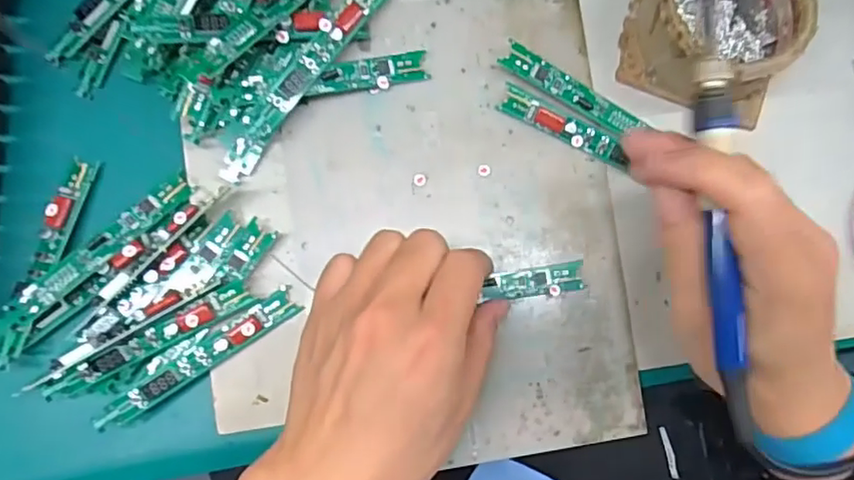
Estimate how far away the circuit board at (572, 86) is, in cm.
32.9
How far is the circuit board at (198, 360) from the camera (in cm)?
30.1
